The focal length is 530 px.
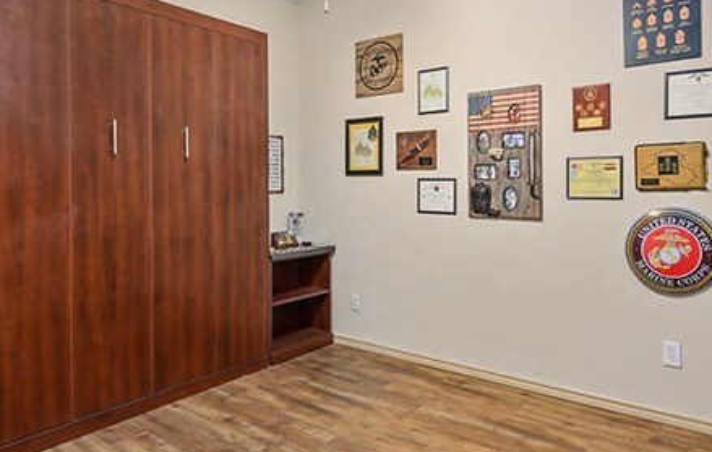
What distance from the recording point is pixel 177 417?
2.98 metres

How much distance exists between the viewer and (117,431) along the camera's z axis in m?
2.83

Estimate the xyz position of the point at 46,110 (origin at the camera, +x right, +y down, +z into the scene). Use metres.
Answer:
(-1.45, -0.55, 2.59)

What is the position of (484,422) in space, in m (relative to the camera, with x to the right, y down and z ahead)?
(0.68, 1.02, 2.79)

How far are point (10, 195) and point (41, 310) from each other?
0.55m

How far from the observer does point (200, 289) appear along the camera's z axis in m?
3.29

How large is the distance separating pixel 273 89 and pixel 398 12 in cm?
115

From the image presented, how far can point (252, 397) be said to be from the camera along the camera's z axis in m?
3.21

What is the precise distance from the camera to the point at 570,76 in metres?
2.89

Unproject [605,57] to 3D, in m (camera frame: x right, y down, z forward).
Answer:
(1.36, -0.91, 2.75)

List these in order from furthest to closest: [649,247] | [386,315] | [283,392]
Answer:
1. [386,315]
2. [283,392]
3. [649,247]

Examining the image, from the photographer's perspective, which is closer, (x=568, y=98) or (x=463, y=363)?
(x=568, y=98)

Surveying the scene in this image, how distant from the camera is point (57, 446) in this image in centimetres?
267

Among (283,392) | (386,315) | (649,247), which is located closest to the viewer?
(649,247)

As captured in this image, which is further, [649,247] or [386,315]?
[386,315]

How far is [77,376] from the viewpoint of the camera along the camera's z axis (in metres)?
2.75

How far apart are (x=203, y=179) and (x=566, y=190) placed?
2142 millimetres

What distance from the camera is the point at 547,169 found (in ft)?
9.88

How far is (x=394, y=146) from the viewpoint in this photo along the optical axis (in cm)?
374

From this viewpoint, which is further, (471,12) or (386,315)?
(386,315)

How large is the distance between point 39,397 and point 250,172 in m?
1.68

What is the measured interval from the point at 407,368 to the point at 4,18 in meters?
2.95

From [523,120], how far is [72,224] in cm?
249
